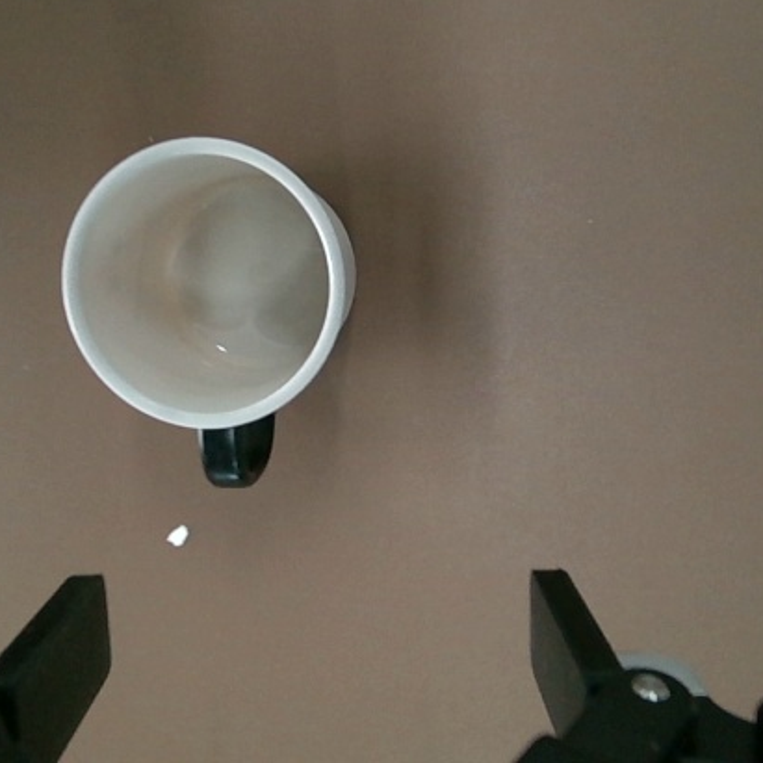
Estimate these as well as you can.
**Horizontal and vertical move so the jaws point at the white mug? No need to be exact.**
The move is 58 millimeters to the left and 64 millimeters up.

